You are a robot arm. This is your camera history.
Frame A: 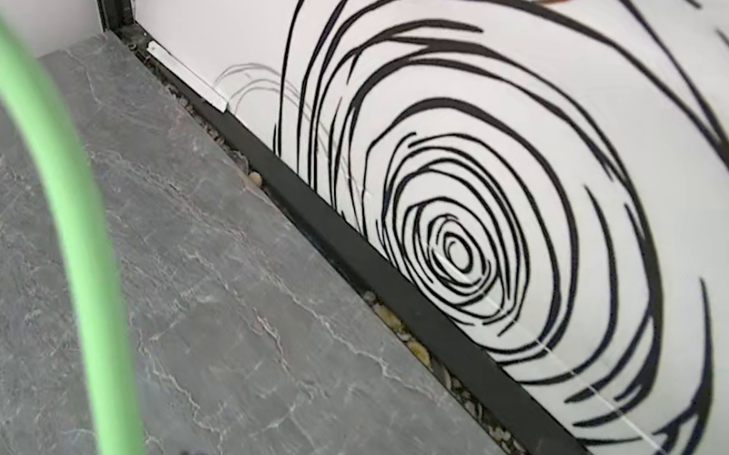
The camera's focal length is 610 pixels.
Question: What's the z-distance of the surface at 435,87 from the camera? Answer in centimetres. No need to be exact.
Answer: Looks like 34 centimetres.

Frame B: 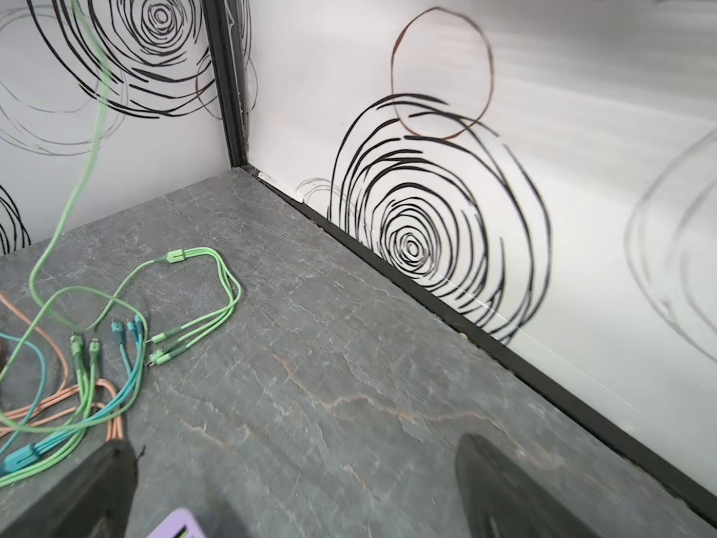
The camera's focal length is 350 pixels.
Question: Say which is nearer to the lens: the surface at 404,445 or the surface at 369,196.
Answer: The surface at 404,445, I think.

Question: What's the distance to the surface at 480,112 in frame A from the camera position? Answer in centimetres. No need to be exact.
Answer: Its depth is about 33 centimetres.

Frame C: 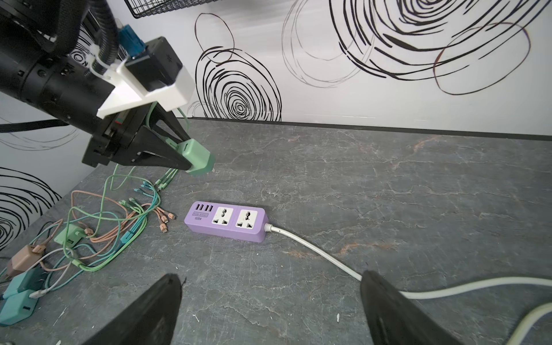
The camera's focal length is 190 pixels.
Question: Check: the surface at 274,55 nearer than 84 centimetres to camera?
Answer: Yep.

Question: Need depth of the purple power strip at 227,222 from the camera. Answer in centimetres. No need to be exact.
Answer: 35 centimetres from the camera.

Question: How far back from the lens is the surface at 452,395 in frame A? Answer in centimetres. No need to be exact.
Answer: Roughly 34 centimetres.

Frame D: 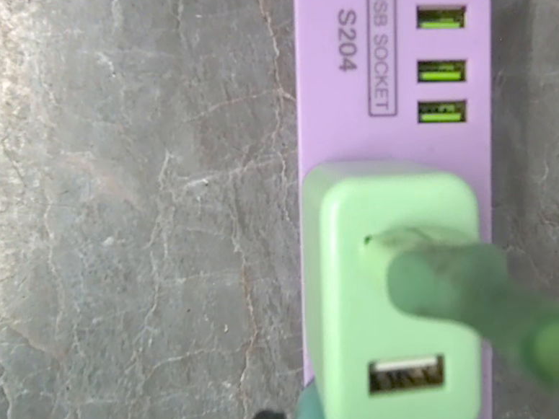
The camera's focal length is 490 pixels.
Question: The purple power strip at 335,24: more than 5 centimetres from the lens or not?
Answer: Yep.

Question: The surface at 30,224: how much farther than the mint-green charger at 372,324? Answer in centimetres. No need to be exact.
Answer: Roughly 8 centimetres.

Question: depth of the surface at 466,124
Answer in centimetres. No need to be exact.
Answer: 11 centimetres from the camera.

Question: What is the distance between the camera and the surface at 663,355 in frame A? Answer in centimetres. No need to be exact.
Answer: I'd say 31 centimetres.

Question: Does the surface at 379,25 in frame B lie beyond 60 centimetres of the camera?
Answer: Nope.

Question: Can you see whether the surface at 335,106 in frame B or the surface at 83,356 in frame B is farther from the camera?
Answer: The surface at 335,106 in frame B is the farther one.

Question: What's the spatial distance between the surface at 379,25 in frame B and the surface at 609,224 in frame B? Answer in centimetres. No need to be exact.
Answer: Roughly 29 centimetres in a straight line.

